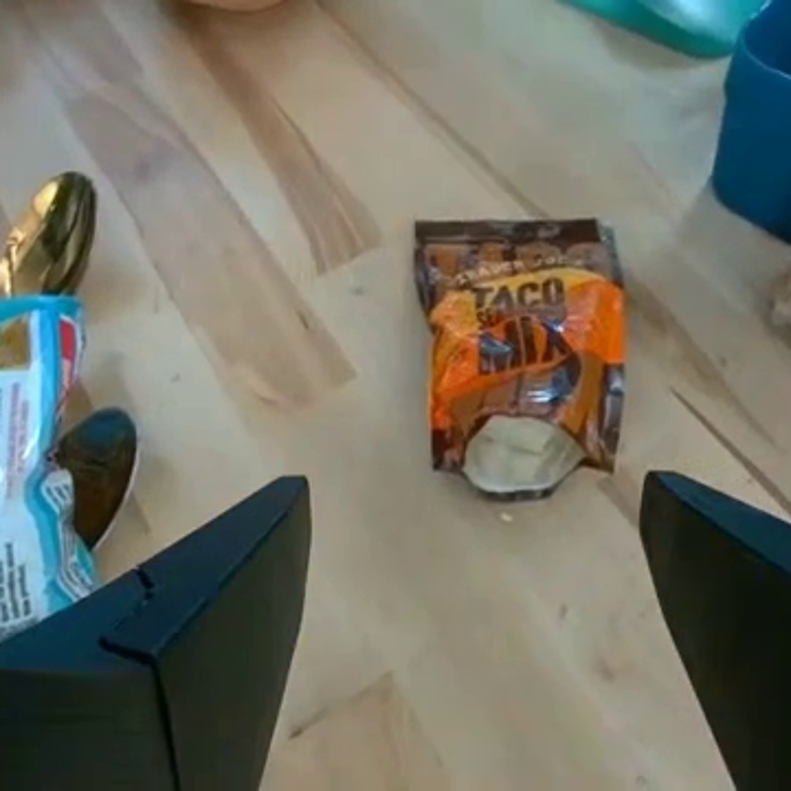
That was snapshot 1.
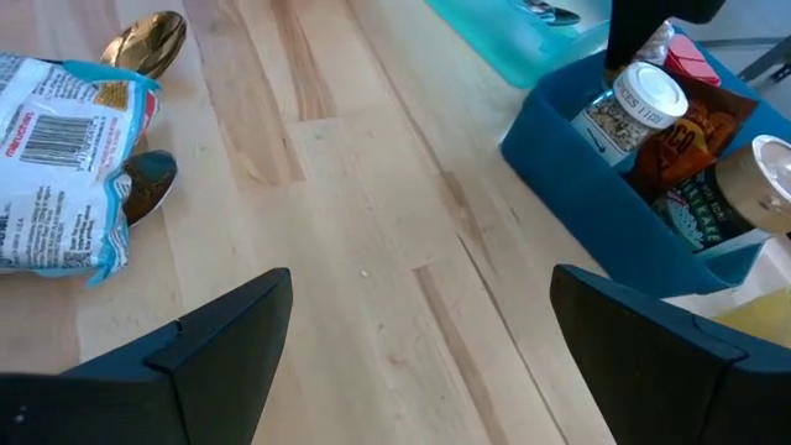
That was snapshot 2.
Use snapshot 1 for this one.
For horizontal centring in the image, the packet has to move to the left.
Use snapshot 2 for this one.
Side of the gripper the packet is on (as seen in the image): left
